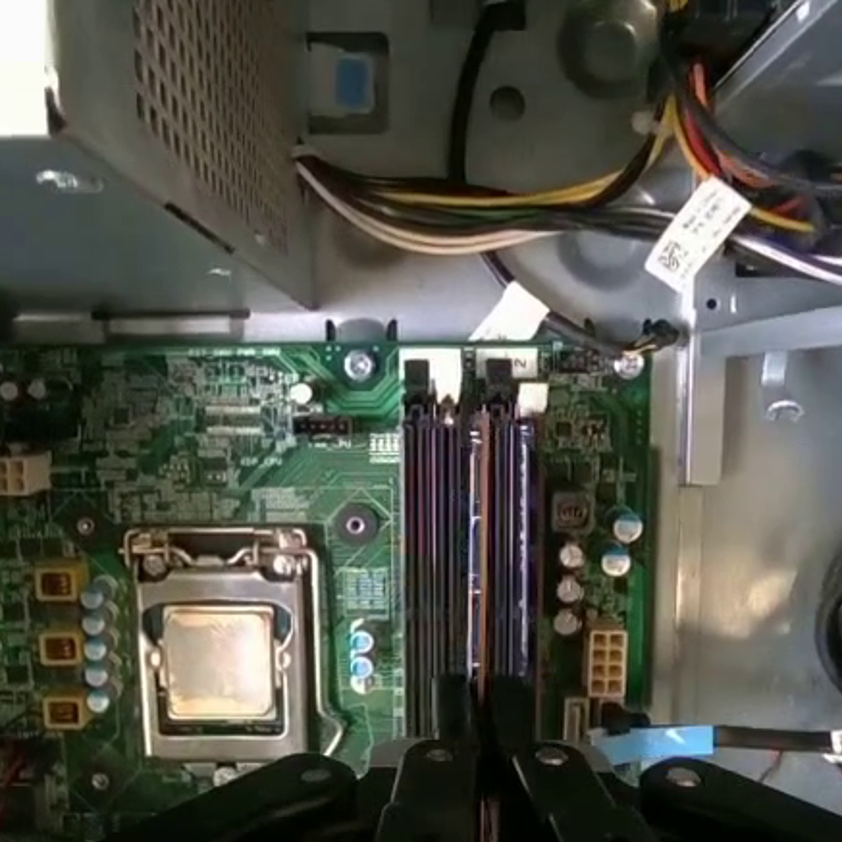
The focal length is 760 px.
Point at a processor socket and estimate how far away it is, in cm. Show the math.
Pixel: (218, 679)
Edge pixels: (218, 605), (218, 721)
Span in the image = 721 − 605 = 116 px
Physical span ≈ 3.3 cm
Depth = focal length × physical span / span in the image = 760 × 3.3 / 116 = 21.6 cm
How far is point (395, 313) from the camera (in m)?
0.213
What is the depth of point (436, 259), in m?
0.210
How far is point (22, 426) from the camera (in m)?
0.207
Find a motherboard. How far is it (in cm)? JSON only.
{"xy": [108, 578], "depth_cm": 21.0}
